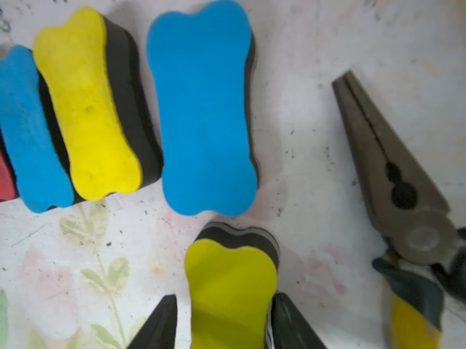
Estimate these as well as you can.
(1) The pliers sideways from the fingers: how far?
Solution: right: 2.6 inches
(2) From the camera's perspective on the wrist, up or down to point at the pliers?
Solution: up
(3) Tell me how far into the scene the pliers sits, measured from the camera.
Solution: ~3.0 inches
